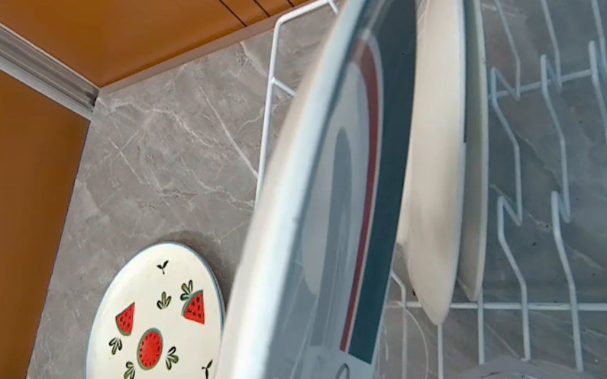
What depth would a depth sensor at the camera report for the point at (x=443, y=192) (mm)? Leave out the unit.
250
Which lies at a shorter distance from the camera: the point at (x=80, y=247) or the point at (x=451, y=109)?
point at (x=451, y=109)
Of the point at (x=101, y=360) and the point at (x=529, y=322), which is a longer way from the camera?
point at (x=101, y=360)
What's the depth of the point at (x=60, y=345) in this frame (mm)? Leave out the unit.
623
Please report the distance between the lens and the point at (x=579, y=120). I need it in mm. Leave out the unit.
398
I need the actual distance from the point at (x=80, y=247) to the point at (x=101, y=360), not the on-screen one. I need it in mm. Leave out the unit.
178
